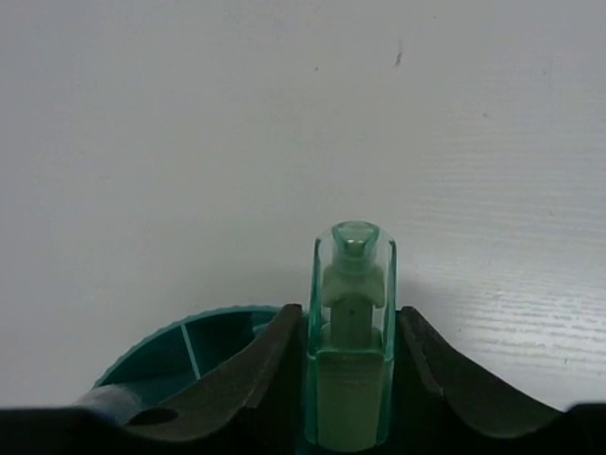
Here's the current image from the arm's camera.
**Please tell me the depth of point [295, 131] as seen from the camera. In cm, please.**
29.1 cm

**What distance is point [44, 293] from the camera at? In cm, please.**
30.9 cm

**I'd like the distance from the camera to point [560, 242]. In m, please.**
0.246 m

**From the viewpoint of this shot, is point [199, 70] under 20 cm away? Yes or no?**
No

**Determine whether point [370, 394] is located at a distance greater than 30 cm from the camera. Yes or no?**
No

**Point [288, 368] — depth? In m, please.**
0.120 m

